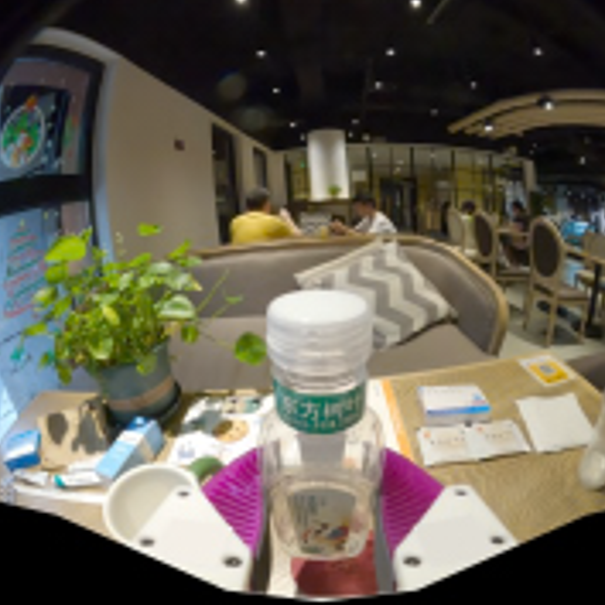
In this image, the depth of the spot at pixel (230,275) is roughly 1361 mm.
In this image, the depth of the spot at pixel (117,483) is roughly 170 mm.
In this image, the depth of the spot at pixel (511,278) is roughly 2315 mm.
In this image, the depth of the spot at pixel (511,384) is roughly 387 mm.
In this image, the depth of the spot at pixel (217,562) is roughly 55 mm.
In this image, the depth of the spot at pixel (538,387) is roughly 359 mm.
